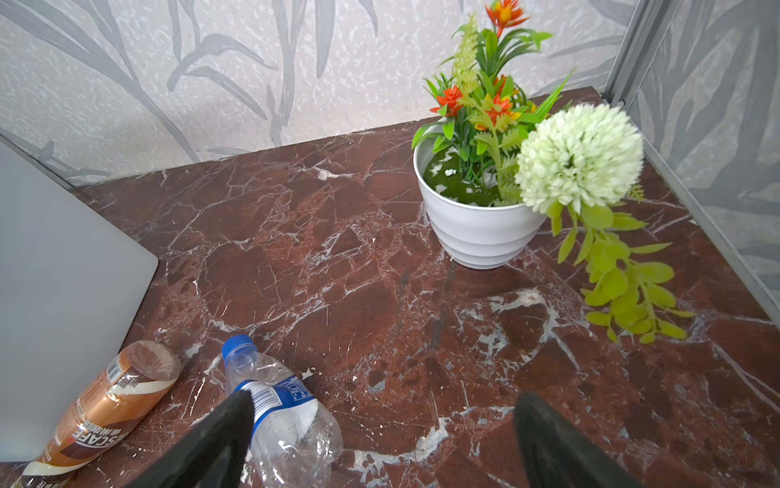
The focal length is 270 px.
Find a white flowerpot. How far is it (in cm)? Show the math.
Location: (483, 236)
Endpoints: (417, 180), (519, 251)
Apparent span = √((519 - 417)² + (251 - 180)²) = 124 px
True span ≈ 11.6 cm
Distance from the camera = focal length · true span / apparent span = 270 · 11.6 / 124 = 25.3 cm
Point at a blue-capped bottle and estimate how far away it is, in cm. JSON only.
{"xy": [296, 448], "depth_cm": 21.0}
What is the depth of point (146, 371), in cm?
26.7
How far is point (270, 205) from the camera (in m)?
0.444
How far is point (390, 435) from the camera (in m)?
0.238
